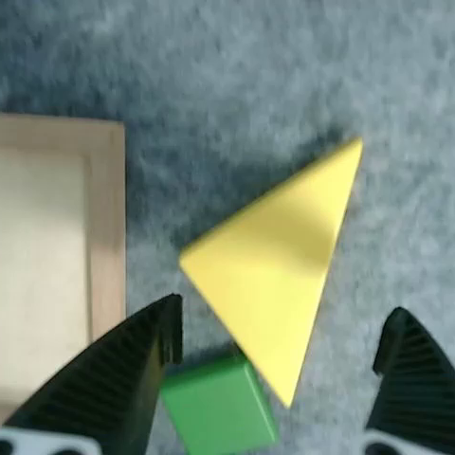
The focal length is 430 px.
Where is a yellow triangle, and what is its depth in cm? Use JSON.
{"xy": [275, 250], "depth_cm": 13.6}
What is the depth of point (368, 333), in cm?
15.4
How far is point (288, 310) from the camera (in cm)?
14.2
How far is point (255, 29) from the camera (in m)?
0.13
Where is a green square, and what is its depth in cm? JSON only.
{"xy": [220, 403], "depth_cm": 15.4}
